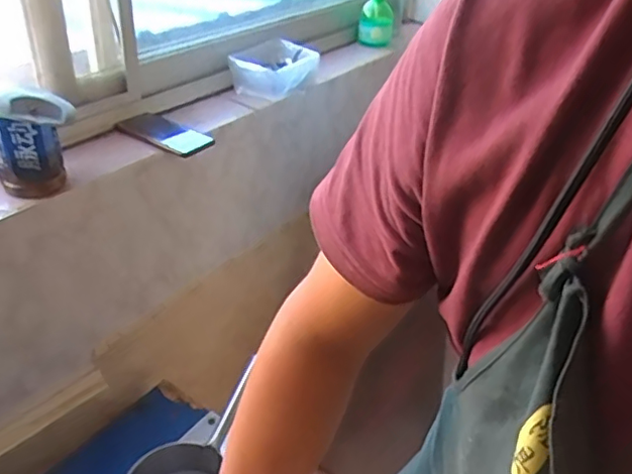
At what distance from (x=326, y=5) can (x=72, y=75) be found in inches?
26.46

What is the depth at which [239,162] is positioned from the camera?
110.2cm

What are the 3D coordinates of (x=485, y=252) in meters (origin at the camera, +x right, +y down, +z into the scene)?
(0.084, 0.008, 0.290)

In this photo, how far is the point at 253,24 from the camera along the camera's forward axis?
1209mm

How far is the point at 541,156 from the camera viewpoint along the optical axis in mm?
256

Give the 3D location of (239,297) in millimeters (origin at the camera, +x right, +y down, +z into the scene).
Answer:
(-166, 131, 1265)

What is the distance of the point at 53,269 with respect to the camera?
2.791ft

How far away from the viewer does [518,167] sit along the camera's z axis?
263 mm

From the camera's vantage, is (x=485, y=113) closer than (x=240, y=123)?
Yes

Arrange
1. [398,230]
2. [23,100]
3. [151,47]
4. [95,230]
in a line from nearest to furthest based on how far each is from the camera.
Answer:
[398,230]
[23,100]
[95,230]
[151,47]

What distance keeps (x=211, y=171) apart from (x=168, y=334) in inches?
13.16

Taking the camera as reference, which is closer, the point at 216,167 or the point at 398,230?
the point at 398,230

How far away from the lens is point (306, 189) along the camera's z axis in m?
1.340

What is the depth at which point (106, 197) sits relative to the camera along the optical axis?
0.867 metres

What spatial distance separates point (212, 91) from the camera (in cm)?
111.1

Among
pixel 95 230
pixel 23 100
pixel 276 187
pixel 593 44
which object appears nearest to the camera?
pixel 593 44

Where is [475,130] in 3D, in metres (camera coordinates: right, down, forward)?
(0.077, -0.051, 0.280)

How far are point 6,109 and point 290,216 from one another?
2.254 ft

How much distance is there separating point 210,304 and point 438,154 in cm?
96.7

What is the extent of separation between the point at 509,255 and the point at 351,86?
3.694 feet

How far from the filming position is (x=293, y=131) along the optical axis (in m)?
1.225

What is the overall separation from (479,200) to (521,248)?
3.1 centimetres
